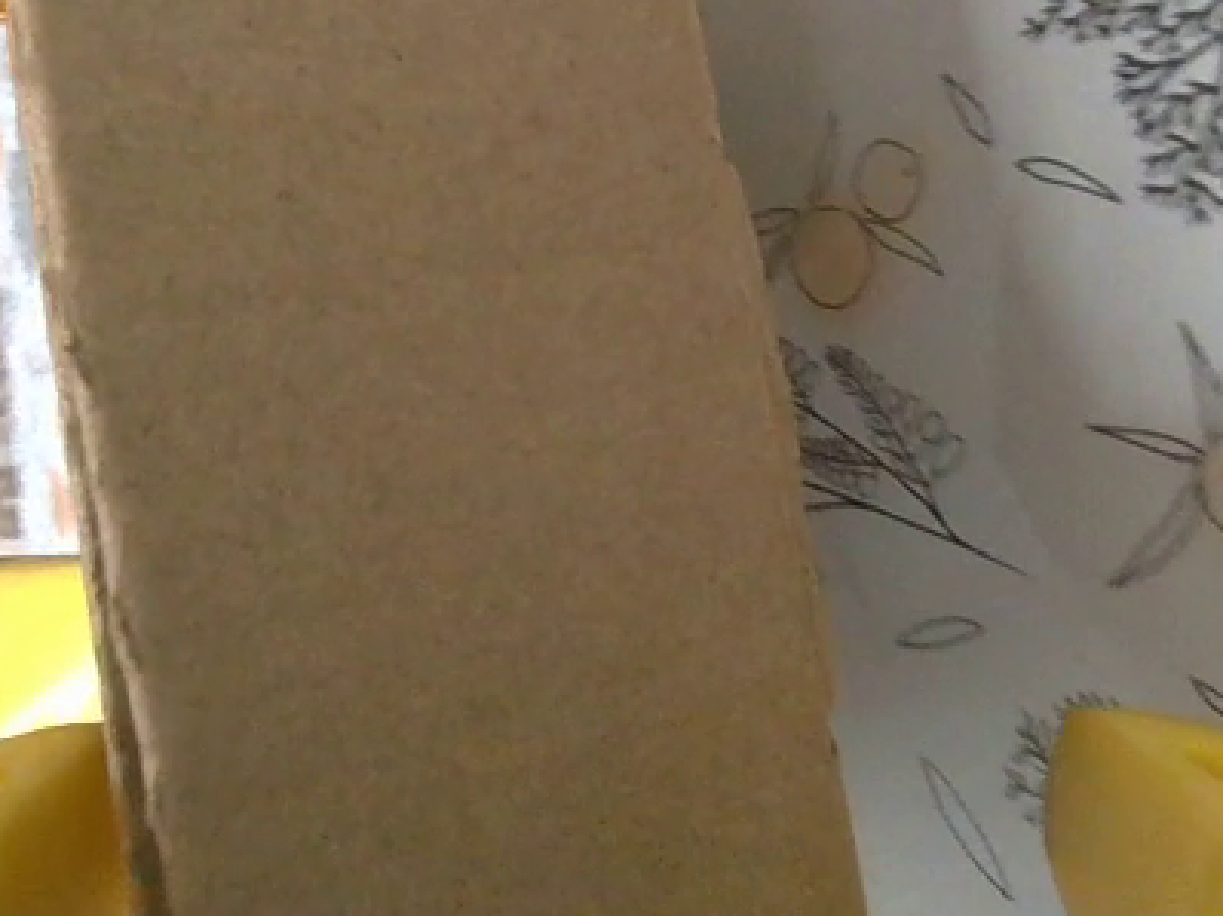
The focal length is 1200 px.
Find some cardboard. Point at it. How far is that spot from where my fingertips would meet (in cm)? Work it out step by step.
Where the fingertips would meet: at (597, 773), depth: about 9.3 cm
Cardboard: at (467, 687), depth: about 7.0 cm
Forward = object depth - fingertip depth = 7.0 - 9.3 = -2.3 cm
Right of the fingertips: about -0.8 cm
Down from the fingertips: about -1.4 cm
Total distance = sqrt(forward^2 + right^2 + down^2) = sqrt((-2.3)^2 + (-0.8)^2 + (-1.4)^2) = 2.8 cm
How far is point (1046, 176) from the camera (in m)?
0.10
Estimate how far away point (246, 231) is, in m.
0.07
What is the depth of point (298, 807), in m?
0.07
